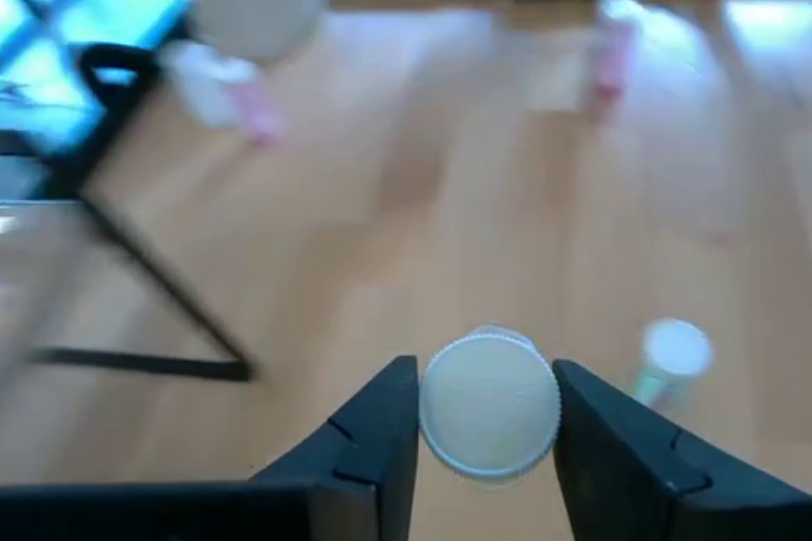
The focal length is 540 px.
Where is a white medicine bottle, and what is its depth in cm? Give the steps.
Position in the image: (487, 404)
Edge pixels: (448, 344), (530, 467)
Span in the image = sqrt((530 - 448)^2 + (467 - 344)^2) = 148 px
Actual span ≈ 2.6 cm
Depth = focal length * actual span / span in the image = 540 * 2.6 / 148 = 9.5 cm
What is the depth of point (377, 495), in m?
0.065
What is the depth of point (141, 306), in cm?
36.0
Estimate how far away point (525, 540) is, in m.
0.253
